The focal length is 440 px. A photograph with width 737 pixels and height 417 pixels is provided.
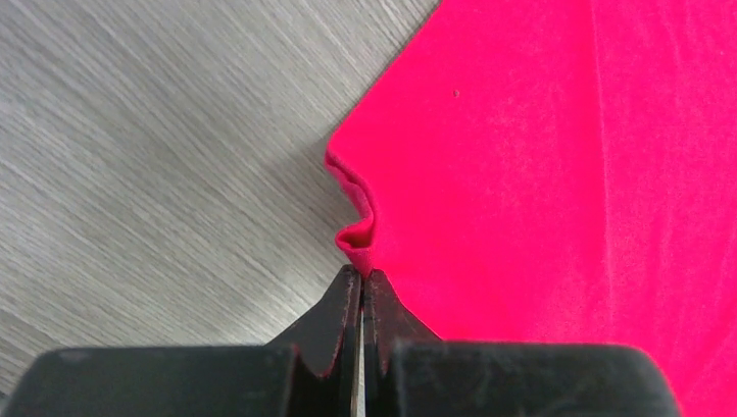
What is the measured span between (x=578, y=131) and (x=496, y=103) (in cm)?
6.3

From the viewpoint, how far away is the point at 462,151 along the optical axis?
26.0 cm

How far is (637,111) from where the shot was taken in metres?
0.298

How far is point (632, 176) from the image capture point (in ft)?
0.991

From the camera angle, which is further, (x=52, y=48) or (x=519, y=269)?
(x=519, y=269)

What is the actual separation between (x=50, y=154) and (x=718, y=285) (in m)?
0.445

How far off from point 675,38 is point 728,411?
1.004 ft

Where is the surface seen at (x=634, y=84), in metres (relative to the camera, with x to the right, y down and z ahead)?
(0.177, -0.083, 0.294)

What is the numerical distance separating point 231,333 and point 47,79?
145 mm

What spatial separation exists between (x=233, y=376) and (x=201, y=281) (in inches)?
8.06

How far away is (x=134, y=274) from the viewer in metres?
0.210

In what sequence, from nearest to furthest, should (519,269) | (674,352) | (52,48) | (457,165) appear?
(52,48) < (457,165) < (519,269) < (674,352)

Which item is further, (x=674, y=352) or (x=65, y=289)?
(x=674, y=352)

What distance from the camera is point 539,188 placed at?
27.9cm

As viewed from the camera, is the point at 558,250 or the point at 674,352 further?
the point at 674,352

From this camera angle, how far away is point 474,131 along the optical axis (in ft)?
0.854

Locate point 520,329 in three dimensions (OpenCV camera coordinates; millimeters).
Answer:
(100, 80, 287)

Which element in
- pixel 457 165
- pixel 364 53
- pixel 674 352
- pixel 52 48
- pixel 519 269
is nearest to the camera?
pixel 52 48

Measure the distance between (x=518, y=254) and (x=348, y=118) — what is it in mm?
138

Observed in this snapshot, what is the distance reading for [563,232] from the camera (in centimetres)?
28.8

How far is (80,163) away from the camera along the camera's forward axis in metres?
0.198

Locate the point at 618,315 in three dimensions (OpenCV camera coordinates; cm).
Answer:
(17.7, 7.6, 30.9)

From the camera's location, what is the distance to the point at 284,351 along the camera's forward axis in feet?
0.125
